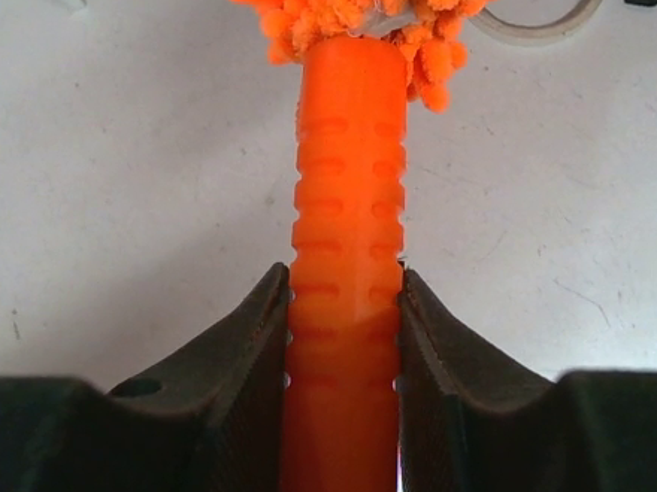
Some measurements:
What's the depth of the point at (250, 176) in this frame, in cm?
About 35.0 centimeters from the camera.
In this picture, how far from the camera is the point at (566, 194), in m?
Roughly 0.329 meters.
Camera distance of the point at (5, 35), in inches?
Roughly 15.2 inches.
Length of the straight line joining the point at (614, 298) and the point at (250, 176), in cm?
Roughly 21.7 centimeters.
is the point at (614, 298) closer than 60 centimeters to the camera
yes
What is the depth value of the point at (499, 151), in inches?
Approximately 13.3 inches.
